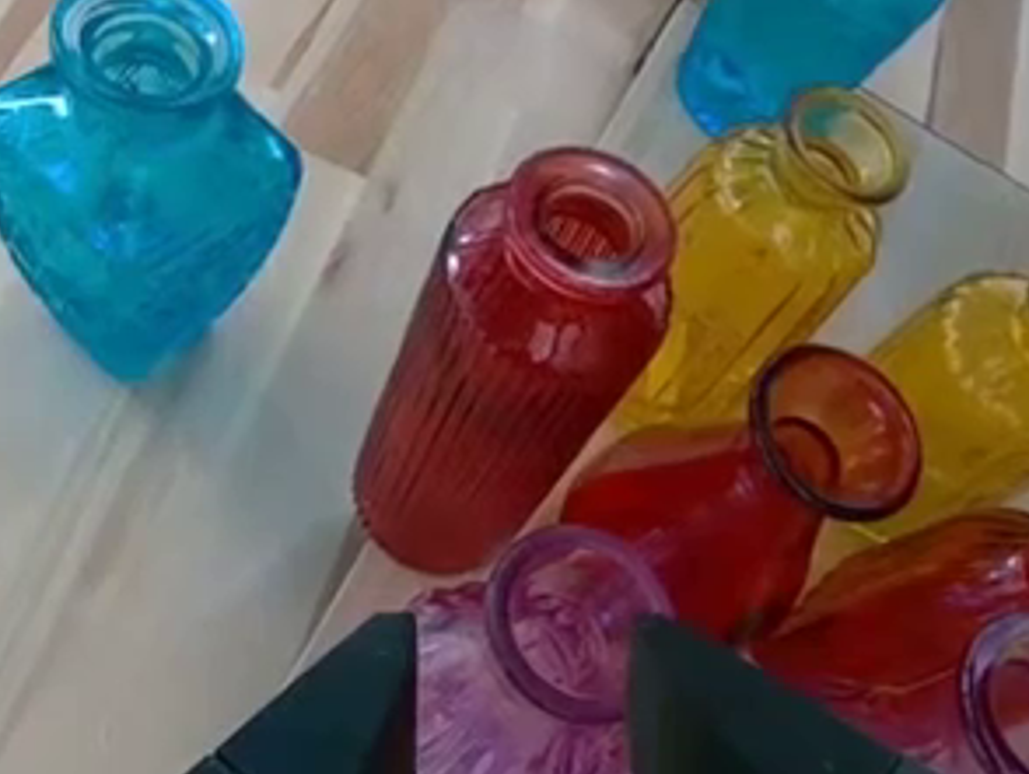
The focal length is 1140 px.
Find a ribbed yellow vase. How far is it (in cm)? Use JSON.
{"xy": [1013, 355], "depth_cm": 30.0}
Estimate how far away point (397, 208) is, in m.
0.43
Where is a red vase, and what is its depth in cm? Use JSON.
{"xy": [540, 316], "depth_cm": 23.5}
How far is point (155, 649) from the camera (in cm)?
33.8
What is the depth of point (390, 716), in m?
0.08
